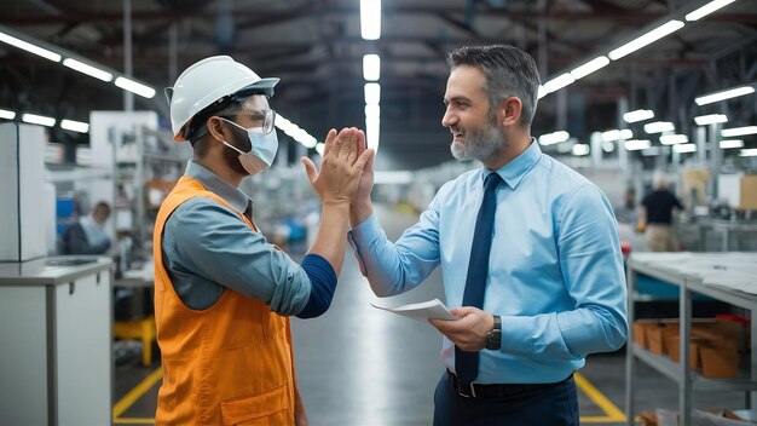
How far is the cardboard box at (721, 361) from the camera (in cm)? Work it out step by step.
Edges: (700, 361), (738, 361)
Actual size: about 19.8 cm
Size in the image = 738 - 700 = 38 px
Focal length: about 650 px
Depth = focal length * actual size / size in the image = 650 * 19.8 / 38 = 338.7 cm
